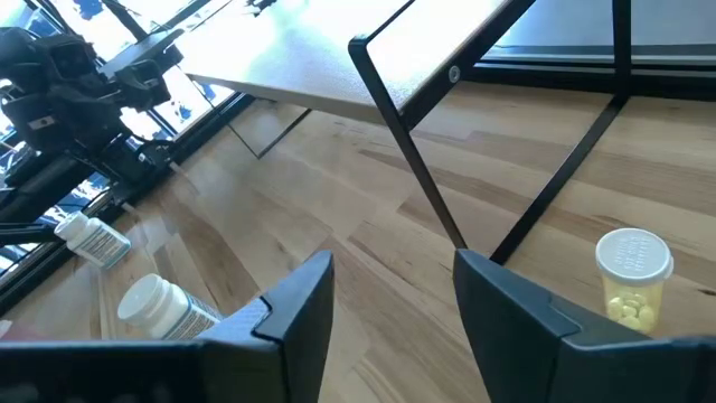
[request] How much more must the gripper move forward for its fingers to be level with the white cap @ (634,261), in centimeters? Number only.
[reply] 4
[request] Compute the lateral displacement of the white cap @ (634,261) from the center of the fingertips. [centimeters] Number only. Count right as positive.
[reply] 11
